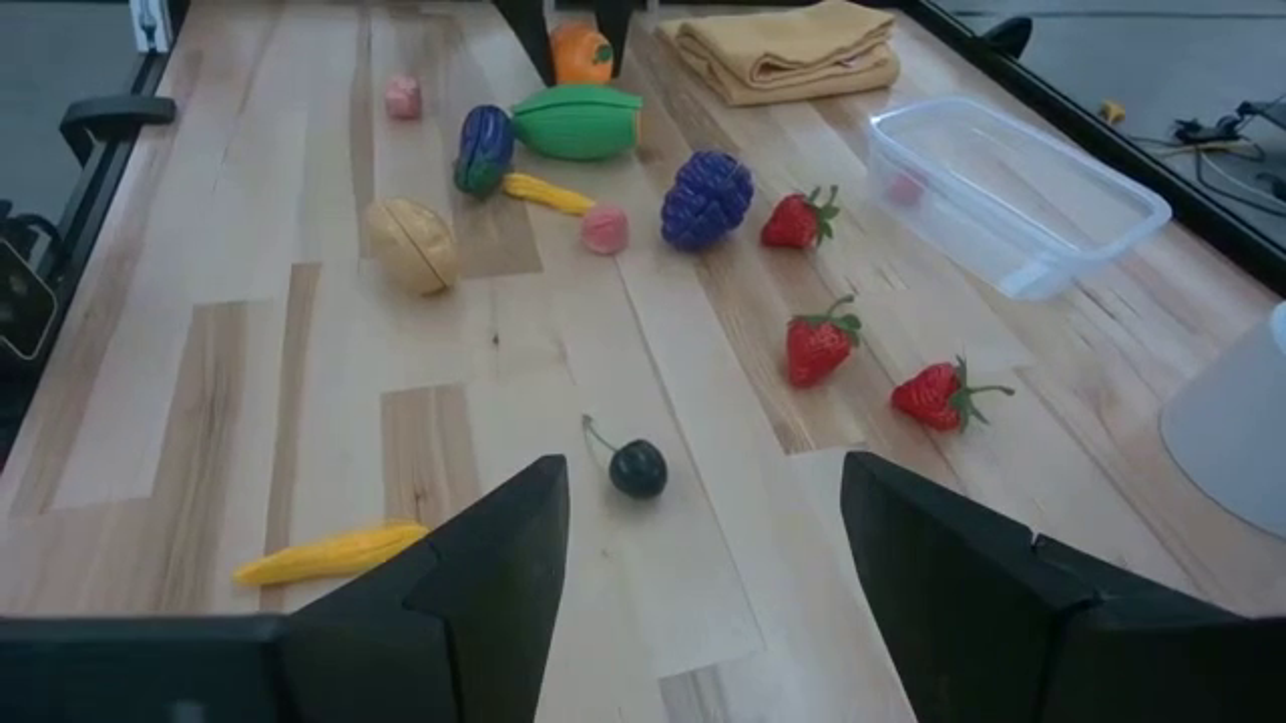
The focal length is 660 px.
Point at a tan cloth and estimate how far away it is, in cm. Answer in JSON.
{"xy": [800, 53], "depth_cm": 55.8}
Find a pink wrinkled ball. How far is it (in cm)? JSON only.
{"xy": [605, 227], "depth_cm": 38.3}
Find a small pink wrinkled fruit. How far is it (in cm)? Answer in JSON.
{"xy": [404, 87], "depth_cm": 45.9}
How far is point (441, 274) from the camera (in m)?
0.335
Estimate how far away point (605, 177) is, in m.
0.448
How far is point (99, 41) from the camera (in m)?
0.497
